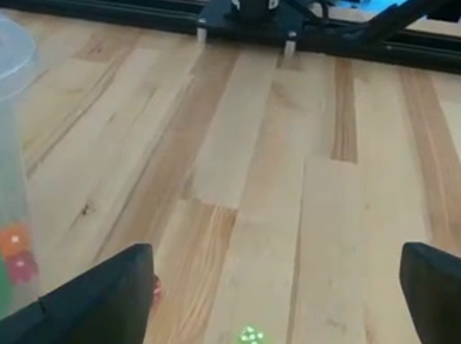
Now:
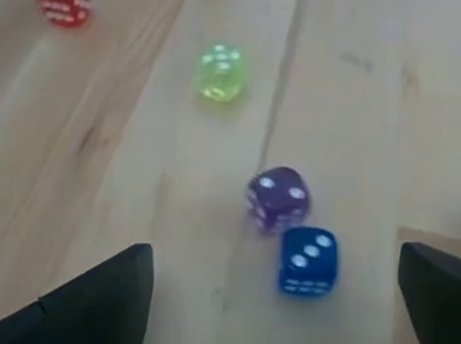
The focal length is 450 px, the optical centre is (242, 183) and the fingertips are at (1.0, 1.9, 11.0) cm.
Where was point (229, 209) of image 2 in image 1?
out of view
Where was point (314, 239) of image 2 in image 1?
out of view
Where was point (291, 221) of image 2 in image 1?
out of view
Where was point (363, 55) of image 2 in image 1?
[339, 320]
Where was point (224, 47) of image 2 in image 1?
[253, 329]
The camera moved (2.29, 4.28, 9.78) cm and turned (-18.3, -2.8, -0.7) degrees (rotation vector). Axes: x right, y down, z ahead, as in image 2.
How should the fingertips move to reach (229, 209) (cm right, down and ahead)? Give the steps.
Match in image 1: out of view, so can't triangulate
Depth ≈ 12.9 cm
Right of the camera = (x − centre x) × depth ÷ focal length = (229 − 242) × 12.9 ÷ 450 = -0.4 cm
Down from the camera = (y − centre y) × depth ÷ focal length = (209 − 183) × 12.9 ÷ 450 = 0.7 cm
From the fingertips = (right, down, depth) − fingertips = (-0.4, 0.7, 12.9) − (1.0, 1.9, 11.0) = (-1.4, -1.2, 1.9) cm
Between the fingers? no
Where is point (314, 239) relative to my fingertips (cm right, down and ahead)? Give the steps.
Match in image 1: out of view, so can't triangulate
Depth ≈ 11.0 cm
Right of the camera = (x − centre x) × depth ÷ focal length = (314 − 242) × 11.0 ÷ 450 = 1.8 cm
Down from the camera = (y − centre y) × depth ÷ focal length = (239 − 183) × 11.0 ÷ 450 = 1.4 cm
From the fingertips = (right, down, depth) − fingertips = (1.8, 1.4, 11.0) − (1.0, 1.9, 11.0) = (0.8, -0.5, 0.0) cm
Between the fingers? yes
